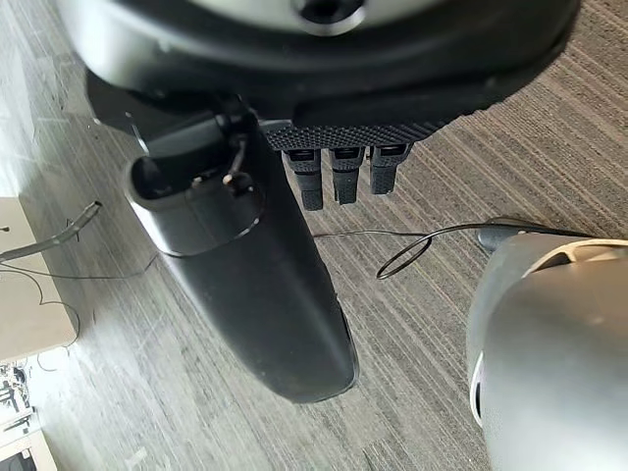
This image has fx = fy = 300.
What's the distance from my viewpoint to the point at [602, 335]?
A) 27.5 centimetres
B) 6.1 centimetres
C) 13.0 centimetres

C)

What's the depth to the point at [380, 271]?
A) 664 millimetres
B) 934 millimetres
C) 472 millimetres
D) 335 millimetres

A)

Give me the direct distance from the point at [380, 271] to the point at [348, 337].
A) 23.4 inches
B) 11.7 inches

A)

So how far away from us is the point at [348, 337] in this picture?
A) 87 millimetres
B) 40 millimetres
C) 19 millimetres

A)

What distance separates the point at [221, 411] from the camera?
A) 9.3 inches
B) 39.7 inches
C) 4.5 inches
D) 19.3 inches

B)

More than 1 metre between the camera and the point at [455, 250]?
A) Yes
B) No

B)

